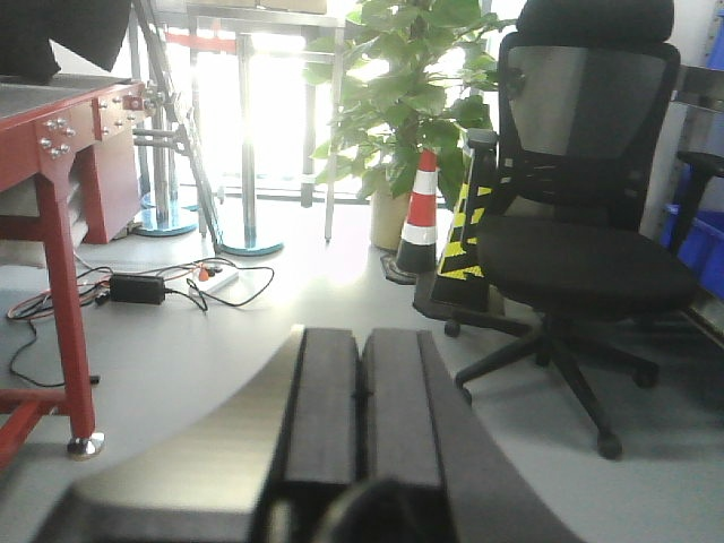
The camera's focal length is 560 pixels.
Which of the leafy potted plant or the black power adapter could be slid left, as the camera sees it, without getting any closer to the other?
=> the black power adapter
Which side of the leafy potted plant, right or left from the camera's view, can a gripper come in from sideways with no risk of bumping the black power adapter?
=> right
